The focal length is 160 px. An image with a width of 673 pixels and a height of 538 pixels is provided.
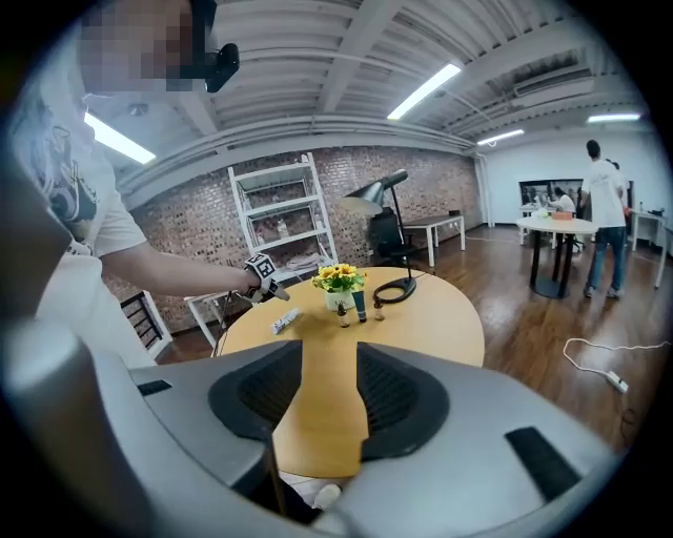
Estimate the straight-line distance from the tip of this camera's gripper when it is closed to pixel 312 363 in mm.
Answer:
363

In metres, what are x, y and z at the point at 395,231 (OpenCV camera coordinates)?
(1.075, -0.526, 2.563)

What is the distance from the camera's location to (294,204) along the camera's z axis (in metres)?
1.877

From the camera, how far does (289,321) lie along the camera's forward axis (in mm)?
595

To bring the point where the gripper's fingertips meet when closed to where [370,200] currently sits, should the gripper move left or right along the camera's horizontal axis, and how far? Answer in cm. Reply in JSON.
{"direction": "right", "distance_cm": 12.1}

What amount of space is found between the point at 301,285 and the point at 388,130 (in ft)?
10.133

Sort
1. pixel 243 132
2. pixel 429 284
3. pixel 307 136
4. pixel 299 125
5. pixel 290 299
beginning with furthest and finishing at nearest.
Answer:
pixel 307 136, pixel 299 125, pixel 243 132, pixel 290 299, pixel 429 284

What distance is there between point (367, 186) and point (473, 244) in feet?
12.440

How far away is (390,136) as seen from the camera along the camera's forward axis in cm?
262.0

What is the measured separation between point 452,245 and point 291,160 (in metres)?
3.708

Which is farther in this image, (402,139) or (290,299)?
(402,139)

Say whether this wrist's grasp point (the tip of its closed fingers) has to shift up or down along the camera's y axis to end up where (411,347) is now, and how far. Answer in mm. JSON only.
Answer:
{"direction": "down", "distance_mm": 165}

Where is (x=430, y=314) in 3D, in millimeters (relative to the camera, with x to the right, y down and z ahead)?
(311, 166, 443)

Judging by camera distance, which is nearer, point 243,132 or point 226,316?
point 243,132

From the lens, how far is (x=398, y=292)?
62.5 cm

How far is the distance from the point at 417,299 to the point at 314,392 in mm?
459

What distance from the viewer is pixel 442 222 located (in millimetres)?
2306

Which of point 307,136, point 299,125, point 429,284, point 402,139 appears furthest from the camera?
point 402,139

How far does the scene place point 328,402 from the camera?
0.269 m

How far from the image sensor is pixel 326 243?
103.64 inches

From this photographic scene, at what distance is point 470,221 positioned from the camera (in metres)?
3.748

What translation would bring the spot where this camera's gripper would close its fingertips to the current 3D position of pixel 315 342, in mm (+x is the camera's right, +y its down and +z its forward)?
(-46, 200, 363)

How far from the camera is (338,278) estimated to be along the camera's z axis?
22.38 inches

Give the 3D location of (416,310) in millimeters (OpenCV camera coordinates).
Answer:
(284, 163, 486)

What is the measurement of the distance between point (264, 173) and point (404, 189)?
104.61 inches

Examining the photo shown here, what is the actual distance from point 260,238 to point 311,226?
34.22 inches

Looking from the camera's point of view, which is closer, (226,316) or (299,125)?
(299,125)
